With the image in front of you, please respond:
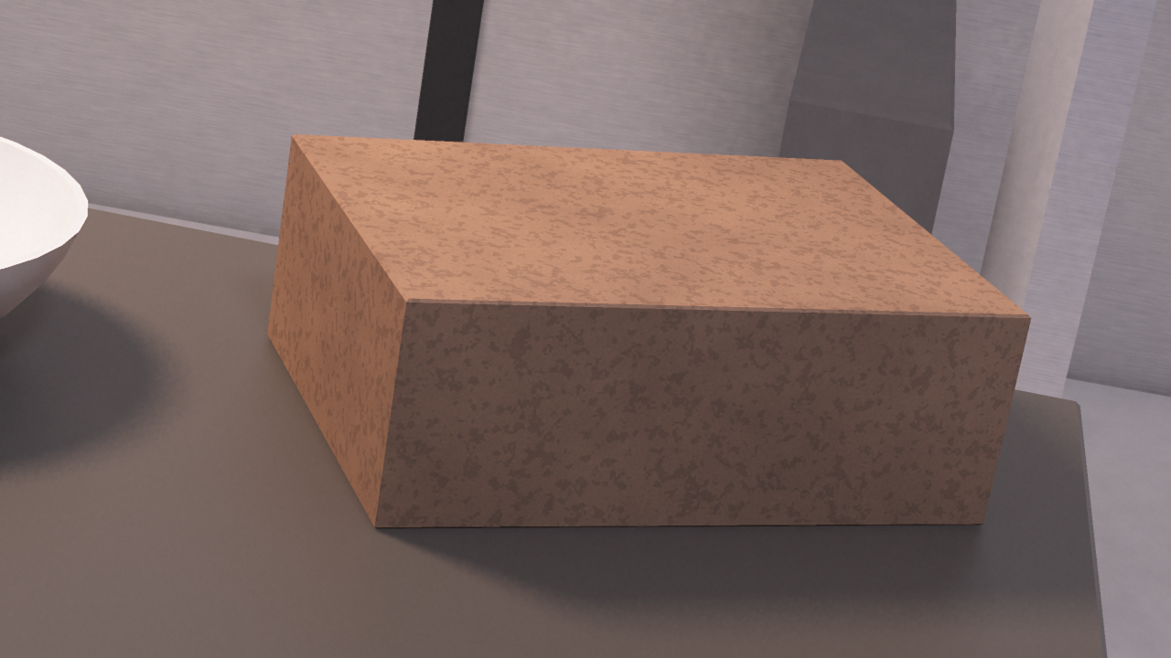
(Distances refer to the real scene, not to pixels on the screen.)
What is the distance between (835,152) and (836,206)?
130.2cm

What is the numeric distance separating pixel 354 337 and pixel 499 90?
7.295 ft

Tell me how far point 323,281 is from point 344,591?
12.4 cm

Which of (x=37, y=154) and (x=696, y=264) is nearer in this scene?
(x=696, y=264)

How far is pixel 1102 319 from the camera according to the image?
298.6cm

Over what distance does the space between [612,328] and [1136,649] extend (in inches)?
69.19

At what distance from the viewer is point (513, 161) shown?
829mm

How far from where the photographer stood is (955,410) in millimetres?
774

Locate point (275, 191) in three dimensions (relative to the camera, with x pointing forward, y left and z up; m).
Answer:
(3.021, 0.352, 0.157)

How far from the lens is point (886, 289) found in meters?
0.771

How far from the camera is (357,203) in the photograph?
2.520 feet

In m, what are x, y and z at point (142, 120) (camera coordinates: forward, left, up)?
(3.006, 0.502, 0.237)

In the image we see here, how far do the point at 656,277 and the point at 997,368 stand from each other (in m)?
0.106

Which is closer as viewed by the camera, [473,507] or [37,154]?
[473,507]

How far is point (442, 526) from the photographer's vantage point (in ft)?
2.405

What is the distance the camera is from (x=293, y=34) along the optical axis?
9.695 feet

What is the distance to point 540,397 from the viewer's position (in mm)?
727

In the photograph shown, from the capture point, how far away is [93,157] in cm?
302.6

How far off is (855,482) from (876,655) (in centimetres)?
8.0

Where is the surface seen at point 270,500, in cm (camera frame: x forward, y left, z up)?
(73.4, 8.7, -4.7)

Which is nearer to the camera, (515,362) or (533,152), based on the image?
(515,362)
